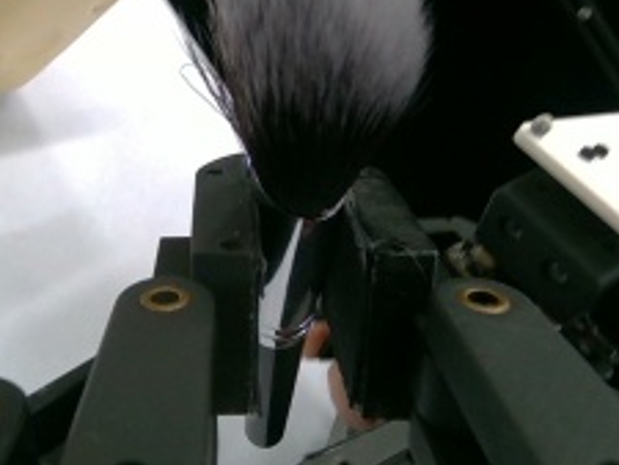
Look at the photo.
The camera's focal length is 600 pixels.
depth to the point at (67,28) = 0.24 m
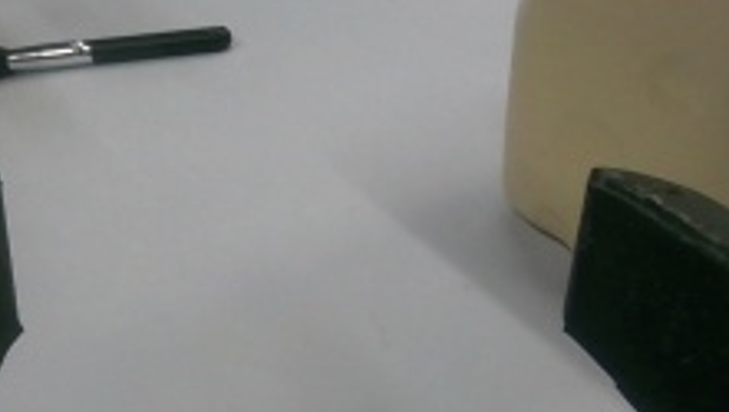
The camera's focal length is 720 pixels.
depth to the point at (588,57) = 0.20 m
